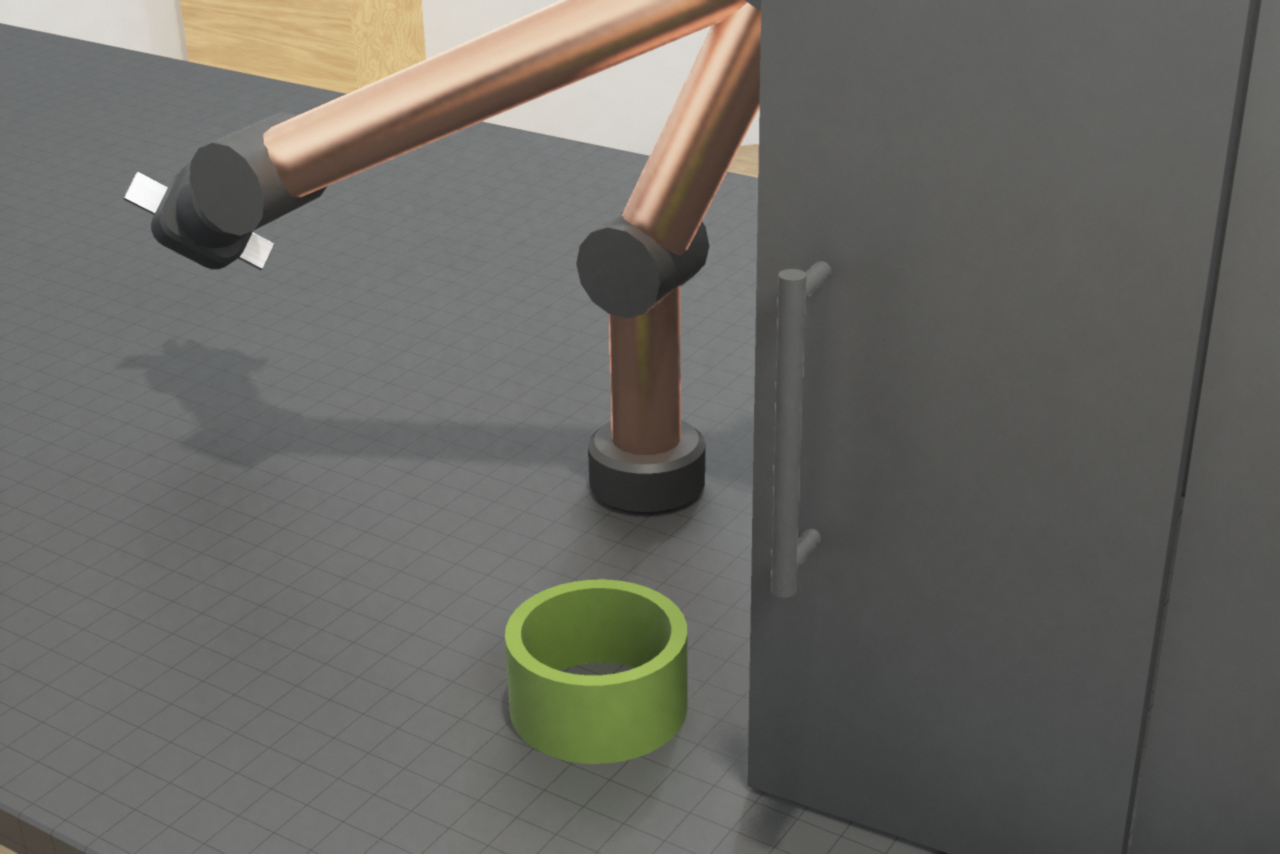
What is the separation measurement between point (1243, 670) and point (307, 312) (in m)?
0.83

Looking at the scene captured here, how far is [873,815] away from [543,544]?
30.4 cm

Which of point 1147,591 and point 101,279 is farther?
point 101,279

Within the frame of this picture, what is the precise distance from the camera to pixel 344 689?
0.93 meters

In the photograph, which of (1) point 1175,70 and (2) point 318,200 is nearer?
(1) point 1175,70

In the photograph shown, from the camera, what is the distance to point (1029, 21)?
623 mm

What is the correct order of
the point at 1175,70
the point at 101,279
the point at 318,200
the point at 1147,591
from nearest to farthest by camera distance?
the point at 1175,70 < the point at 1147,591 < the point at 101,279 < the point at 318,200

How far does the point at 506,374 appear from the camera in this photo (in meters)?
1.25

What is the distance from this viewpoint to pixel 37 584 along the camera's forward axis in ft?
3.35

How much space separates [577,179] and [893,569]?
0.89m

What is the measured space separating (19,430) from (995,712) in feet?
2.37

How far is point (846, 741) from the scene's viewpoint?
2.658 ft

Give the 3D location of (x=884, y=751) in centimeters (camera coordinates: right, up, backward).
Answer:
(11.1, -14.7, -80.2)

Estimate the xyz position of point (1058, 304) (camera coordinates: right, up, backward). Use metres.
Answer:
(0.157, 0.046, -0.665)

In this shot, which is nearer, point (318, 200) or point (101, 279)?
point (101, 279)

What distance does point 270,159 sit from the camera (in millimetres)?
1004

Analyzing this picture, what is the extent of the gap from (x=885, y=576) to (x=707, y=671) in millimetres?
204

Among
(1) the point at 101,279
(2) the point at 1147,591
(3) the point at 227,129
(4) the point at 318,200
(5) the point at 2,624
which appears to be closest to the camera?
(2) the point at 1147,591

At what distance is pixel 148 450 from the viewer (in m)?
1.16

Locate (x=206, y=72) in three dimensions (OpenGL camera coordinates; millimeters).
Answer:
(-461, 377, -1882)

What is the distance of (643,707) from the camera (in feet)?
2.84

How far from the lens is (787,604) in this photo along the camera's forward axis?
2.598ft

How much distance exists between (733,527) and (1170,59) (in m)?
0.51
